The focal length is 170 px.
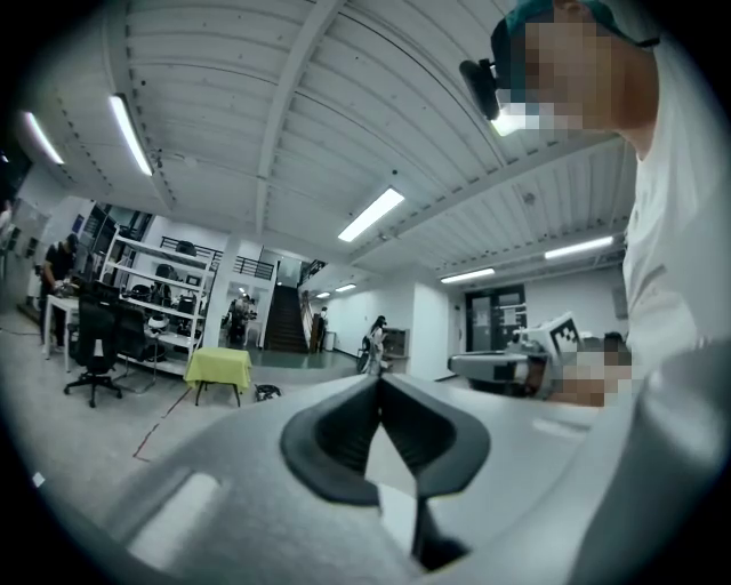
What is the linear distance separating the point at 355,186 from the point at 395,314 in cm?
280.4

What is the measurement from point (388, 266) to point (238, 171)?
3.702 metres

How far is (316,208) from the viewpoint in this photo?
8.726 feet

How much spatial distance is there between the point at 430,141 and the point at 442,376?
4770 mm

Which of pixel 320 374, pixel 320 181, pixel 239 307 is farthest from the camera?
pixel 239 307

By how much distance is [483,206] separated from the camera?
226.6 cm

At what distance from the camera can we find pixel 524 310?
3.748 metres

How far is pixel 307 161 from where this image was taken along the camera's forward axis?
1.827 m

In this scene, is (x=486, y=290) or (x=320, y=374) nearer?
(x=320, y=374)

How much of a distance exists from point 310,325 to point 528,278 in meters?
6.163

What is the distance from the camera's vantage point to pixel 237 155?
1.578 m

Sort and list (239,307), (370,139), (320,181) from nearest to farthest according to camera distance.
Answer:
(370,139)
(320,181)
(239,307)

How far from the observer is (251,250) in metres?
4.082

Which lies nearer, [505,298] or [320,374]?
[320,374]

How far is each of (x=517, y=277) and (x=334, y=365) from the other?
5.378m

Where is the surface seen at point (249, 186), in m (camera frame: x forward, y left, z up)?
(2.118, 1.876, 1.625)

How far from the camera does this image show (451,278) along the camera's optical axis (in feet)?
13.546

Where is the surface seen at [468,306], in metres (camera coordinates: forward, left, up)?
(4.675, -2.916, -0.469)

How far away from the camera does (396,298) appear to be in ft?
13.352

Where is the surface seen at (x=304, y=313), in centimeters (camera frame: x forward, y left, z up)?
(445.6, 177.3, -61.4)

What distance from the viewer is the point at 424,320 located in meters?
3.859

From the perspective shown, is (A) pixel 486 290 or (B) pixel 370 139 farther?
(A) pixel 486 290

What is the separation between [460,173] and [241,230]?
3853 mm
